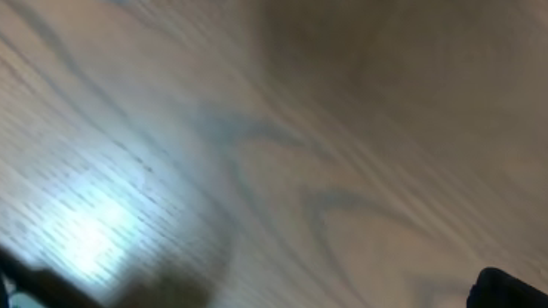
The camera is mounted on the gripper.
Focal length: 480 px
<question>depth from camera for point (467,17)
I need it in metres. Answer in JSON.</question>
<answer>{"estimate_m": 0.367}</answer>
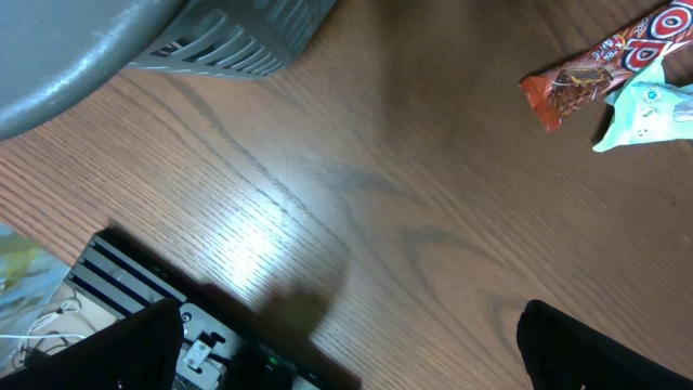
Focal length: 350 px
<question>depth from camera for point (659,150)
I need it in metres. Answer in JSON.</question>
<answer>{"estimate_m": 0.324}</answer>
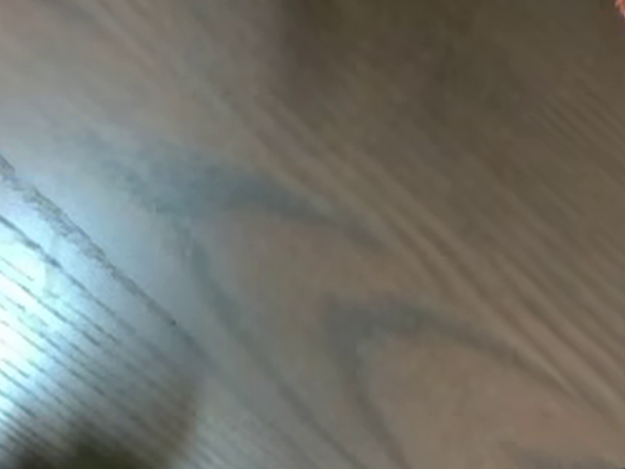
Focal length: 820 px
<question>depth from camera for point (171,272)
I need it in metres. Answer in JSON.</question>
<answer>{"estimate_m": 0.335}</answer>
